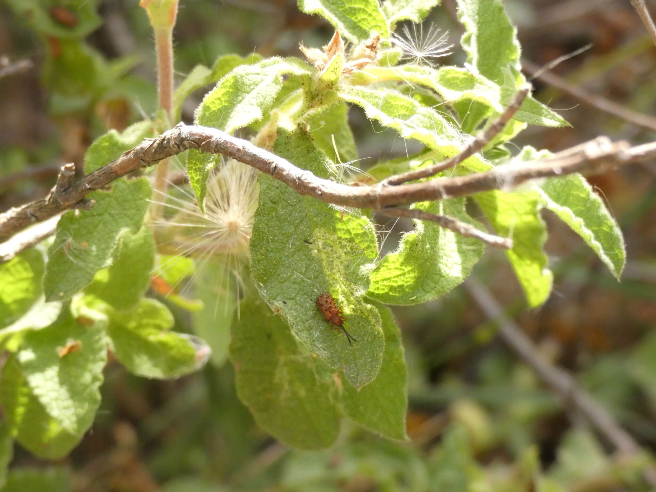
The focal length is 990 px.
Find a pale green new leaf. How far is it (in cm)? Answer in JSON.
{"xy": [317, 264], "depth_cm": 11.7}
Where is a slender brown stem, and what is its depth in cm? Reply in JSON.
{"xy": [163, 102], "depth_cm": 13.7}
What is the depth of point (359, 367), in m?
0.113
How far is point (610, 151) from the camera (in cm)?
8.9
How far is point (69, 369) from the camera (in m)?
0.133
